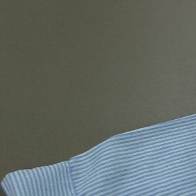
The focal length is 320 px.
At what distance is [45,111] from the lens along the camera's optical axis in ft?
0.714

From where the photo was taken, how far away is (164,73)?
0.265 metres

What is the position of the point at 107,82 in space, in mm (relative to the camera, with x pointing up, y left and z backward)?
(11, -7, -245)

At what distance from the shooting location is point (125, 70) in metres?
0.257

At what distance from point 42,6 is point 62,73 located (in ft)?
0.238

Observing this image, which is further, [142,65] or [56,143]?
[142,65]

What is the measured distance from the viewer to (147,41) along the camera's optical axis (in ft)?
0.931

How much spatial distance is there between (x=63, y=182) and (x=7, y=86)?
3.12 inches

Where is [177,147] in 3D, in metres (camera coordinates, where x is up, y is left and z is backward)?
(-0.035, -0.056, -0.223)

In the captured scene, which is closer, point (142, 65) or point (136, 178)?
point (136, 178)

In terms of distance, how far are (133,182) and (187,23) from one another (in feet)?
0.595

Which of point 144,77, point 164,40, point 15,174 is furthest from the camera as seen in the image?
point 164,40

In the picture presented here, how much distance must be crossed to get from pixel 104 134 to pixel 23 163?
57 mm

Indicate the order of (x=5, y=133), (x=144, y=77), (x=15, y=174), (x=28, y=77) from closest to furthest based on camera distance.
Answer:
(x=15, y=174)
(x=5, y=133)
(x=28, y=77)
(x=144, y=77)

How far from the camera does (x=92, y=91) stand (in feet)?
0.780

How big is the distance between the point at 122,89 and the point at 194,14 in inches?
5.29

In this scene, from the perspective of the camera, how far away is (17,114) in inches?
8.33

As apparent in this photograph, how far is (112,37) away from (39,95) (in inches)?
3.54

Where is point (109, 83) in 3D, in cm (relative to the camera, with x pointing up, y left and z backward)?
(1.1, -0.9, -24.5)

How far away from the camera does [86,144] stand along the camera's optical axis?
21.0 centimetres

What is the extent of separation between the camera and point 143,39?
0.933ft

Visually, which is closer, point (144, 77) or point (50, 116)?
point (50, 116)

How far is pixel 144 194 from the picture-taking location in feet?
0.638
